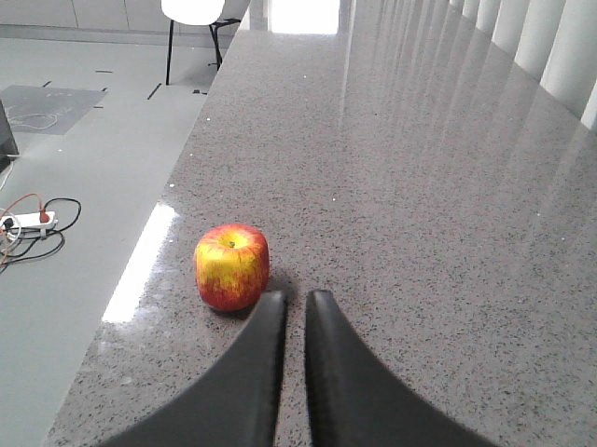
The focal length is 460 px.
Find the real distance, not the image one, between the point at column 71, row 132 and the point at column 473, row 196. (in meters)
About 2.431 m

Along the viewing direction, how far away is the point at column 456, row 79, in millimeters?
About 961 mm

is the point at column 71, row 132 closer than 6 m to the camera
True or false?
True

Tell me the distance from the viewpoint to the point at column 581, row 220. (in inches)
About 22.3 in

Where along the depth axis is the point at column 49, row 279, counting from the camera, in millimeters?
About 1612 mm

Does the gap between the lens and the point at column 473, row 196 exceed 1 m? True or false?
False

